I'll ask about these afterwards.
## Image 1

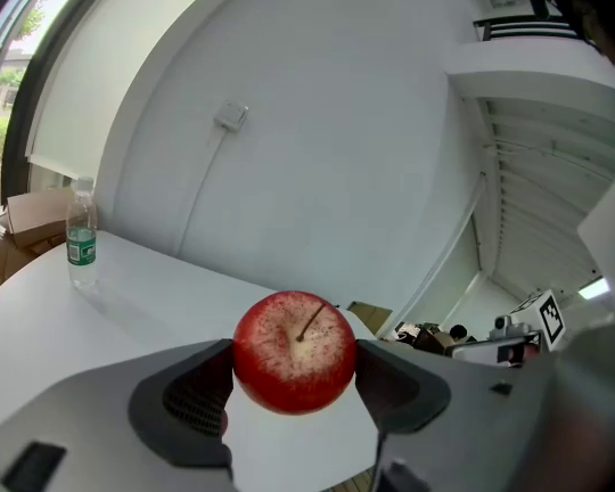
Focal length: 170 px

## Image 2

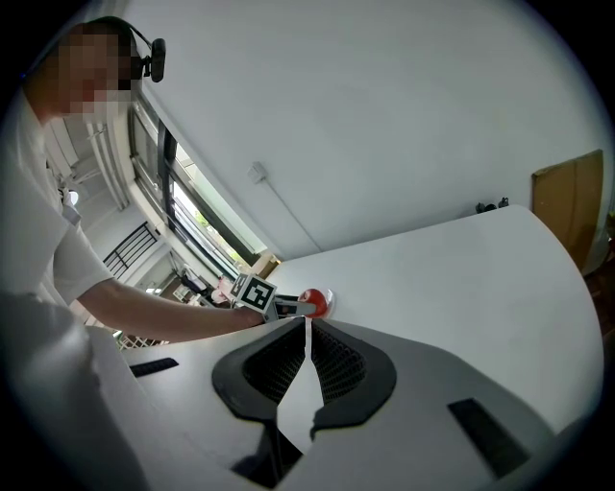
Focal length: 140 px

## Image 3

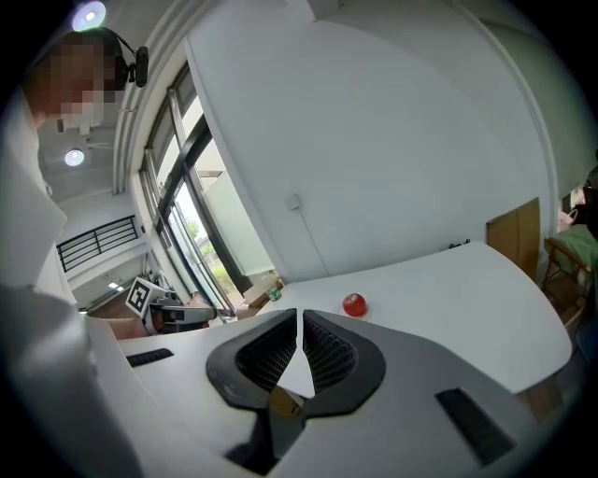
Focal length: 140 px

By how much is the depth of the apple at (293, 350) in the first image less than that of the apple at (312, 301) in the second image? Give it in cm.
28.6cm.
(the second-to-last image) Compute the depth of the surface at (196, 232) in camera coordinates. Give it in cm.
213.1cm.
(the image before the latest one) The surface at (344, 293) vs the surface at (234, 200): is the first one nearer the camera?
Yes.
